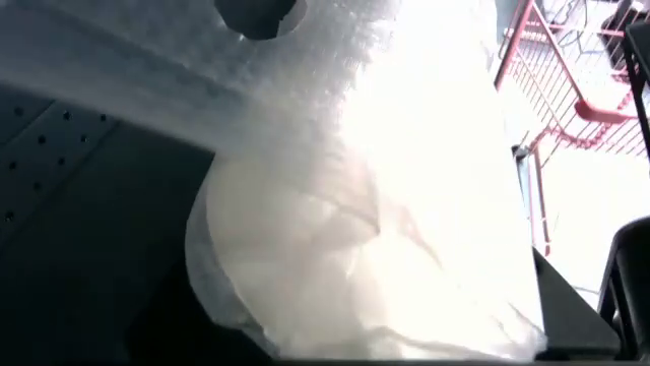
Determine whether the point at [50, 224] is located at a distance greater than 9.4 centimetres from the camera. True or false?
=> true
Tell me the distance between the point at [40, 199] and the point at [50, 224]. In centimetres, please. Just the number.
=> 2.2
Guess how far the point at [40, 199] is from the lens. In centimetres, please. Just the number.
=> 24.1
